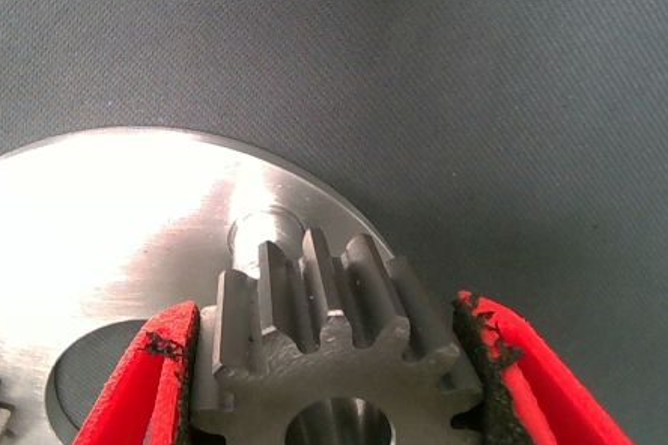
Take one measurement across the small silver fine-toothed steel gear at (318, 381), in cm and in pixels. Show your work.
True size ≈ 3.8 cm
Edge pixels: (196, 381), (477, 381)
Size in the image = 477 - 196 = 281 px
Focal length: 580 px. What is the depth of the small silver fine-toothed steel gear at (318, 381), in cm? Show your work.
Distance = focal length * true size / size in the image = 580 * 3.8 / 281 = 7.8 cm
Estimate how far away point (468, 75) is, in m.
0.126
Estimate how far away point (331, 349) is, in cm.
7.4
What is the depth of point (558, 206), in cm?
13.7
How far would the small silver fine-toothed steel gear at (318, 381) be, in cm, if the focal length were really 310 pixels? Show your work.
Distance = focal length * true size / size in the image = 310 * 3.8 / 281 = 4.2 cm
